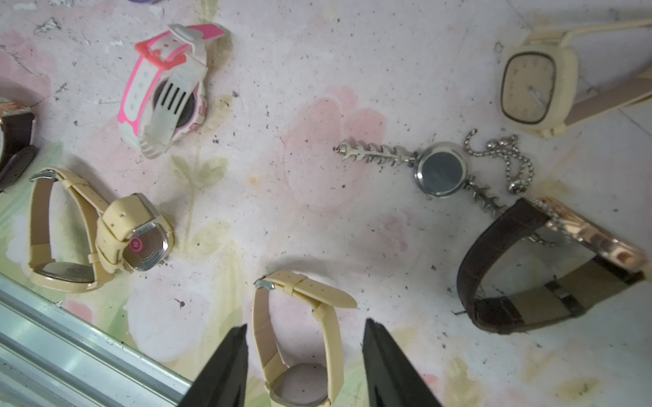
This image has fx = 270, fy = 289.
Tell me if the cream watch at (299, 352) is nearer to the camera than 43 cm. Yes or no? Yes.
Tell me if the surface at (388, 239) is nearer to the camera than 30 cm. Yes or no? Yes.
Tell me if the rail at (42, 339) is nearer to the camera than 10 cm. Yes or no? No.
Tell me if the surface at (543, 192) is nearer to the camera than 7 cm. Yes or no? No.
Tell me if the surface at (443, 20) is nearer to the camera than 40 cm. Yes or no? Yes.
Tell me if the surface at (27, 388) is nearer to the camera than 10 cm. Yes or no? No.
